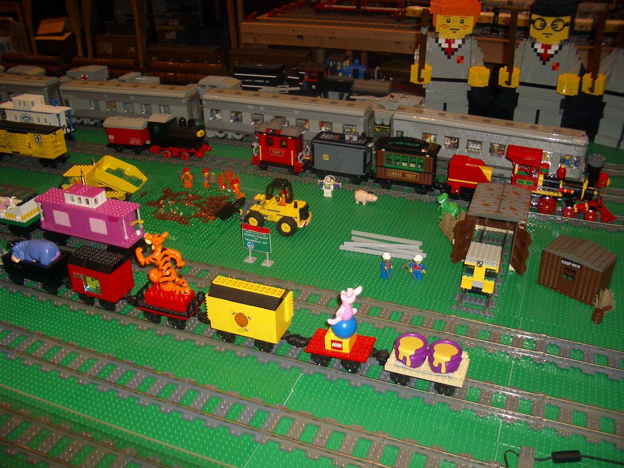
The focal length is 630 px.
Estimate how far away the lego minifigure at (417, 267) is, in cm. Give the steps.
Opposite edges: (416, 254), (419, 280)
Actual span ≈ 4.0 cm
Span in pixels = sqrt((419 - 416)^2 + (280 - 254)^2) = 26 px
Distance = focal length * actual span / span in pixels = 630 * 4.0 / 26 = 96.9 cm
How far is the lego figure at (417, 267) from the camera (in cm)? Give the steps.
Opposite edges: (415, 254), (419, 280)
Actual span ≈ 4.0 cm
Span in pixels = sqrt((419 - 415)^2 + (280 - 254)^2) = 26 px
Distance = focal length * actual span / span in pixels = 630 * 4.0 / 26 = 96.9 cm
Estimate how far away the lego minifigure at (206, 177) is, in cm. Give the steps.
Opposite edges: (205, 167), (207, 188)
Actual span ≈ 4.3 cm
Span in pixels = sqrt((207 - 205)^2 + (188 - 167)^2) = 21 px
Distance = focal length * actual span / span in pixels = 630 * 4.3 / 21 = 129.0 cm
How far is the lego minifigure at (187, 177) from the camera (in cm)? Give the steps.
Opposite edges: (186, 166), (186, 188)
Actual span ≈ 4.6 cm
Span in pixels = 188 - 166 = 22 px
Distance = focal length * actual span / span in pixels = 630 * 4.6 / 22 = 131.7 cm
